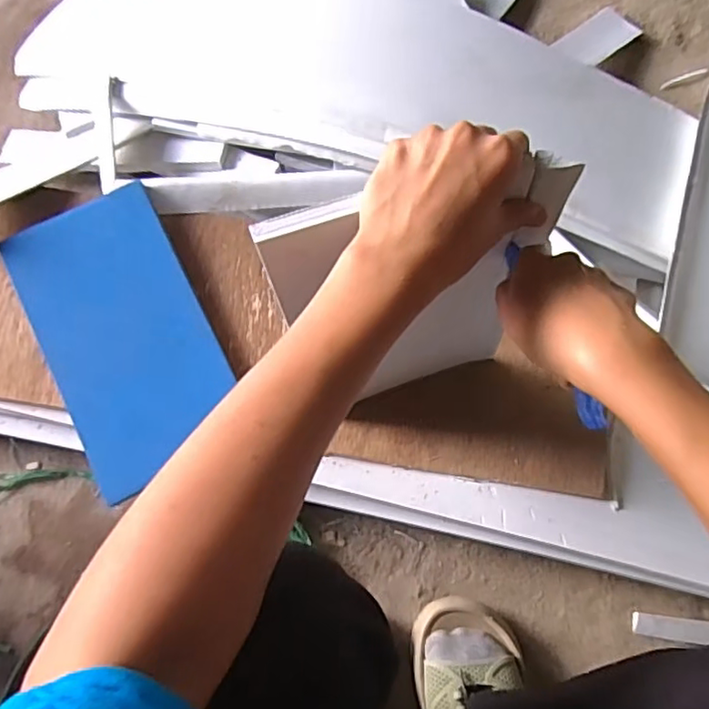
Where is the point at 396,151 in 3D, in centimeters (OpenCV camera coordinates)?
(2.2, -10.4, 31.0)

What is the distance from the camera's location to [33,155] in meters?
0.691

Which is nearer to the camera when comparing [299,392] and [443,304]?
[299,392]

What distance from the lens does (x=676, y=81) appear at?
76.5cm

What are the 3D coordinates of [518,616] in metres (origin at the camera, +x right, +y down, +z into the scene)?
(0.164, 0.262, 0.588)

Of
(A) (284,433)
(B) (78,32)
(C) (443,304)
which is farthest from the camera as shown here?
(B) (78,32)

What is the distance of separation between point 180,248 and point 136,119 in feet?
0.563

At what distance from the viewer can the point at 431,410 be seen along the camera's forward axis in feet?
1.848

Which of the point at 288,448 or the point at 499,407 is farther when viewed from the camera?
the point at 499,407

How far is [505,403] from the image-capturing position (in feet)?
1.812

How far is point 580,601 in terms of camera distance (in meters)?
0.591

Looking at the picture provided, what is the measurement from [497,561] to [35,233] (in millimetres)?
561

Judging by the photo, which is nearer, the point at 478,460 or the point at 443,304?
the point at 443,304

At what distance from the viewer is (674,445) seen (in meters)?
0.247

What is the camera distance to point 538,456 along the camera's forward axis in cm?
54.8

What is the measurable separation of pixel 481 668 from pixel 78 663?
1.367 feet

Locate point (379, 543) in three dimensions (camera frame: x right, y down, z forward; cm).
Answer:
(2.6, 19.5, 61.3)

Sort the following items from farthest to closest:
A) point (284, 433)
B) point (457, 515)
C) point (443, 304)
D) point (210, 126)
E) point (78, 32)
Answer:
point (78, 32)
point (210, 126)
point (457, 515)
point (443, 304)
point (284, 433)

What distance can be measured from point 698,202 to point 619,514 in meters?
0.318

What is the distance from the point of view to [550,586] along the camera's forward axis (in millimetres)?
596

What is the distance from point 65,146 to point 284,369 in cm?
59.1

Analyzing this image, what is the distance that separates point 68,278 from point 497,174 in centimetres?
44.3

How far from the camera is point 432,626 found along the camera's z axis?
1.833ft
